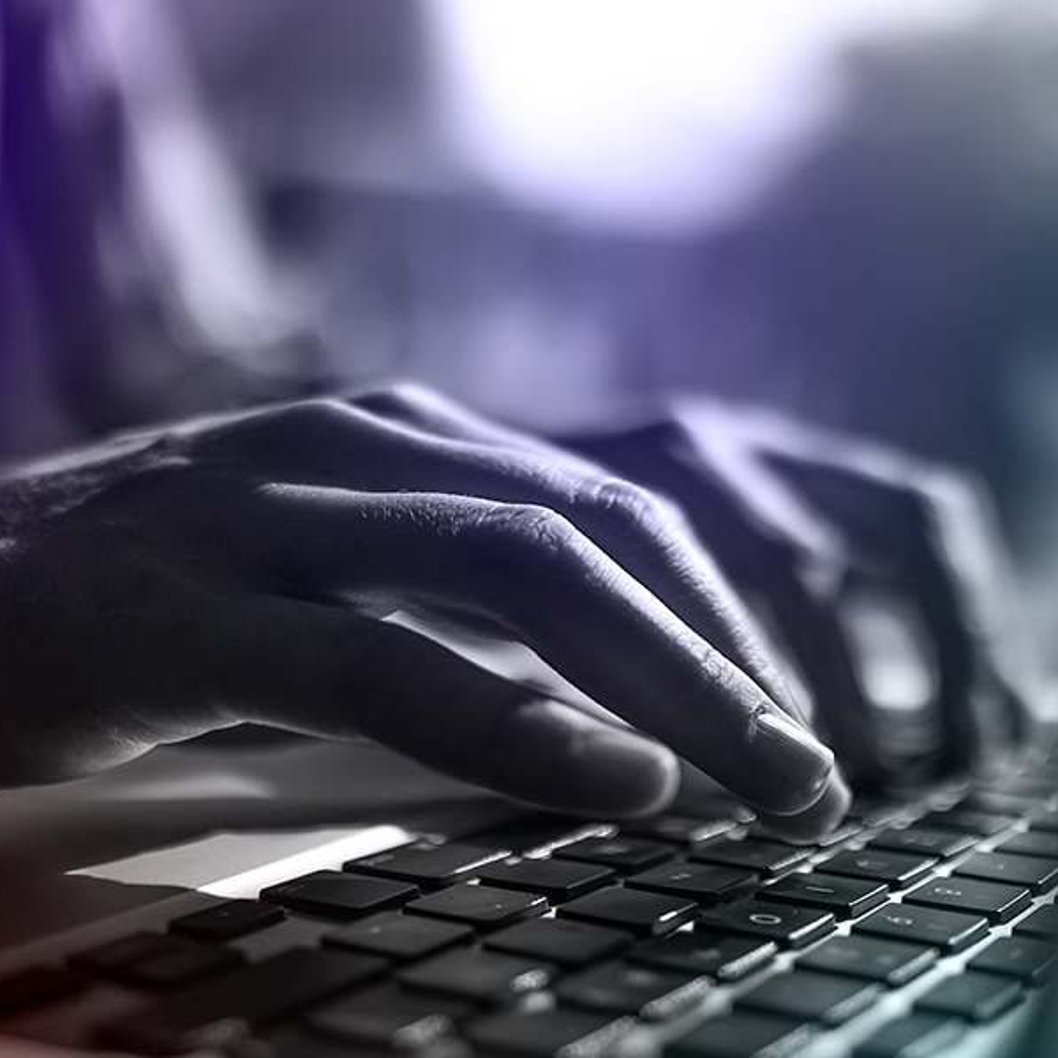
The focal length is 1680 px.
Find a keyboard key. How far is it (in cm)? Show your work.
Location: (154, 960)
Edge pixels: (69, 961), (244, 960)
Apparent size = √((244 − 69)² + (961 − 960)²) = 175 px
Real size ≈ 1.9 cm
Depth = focal length × real size ÷ apparent size = 1680 × 1.9 ÷ 175 = 18.2 cm
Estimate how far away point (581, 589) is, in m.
0.240
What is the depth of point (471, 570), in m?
0.246
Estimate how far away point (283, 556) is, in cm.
25.1
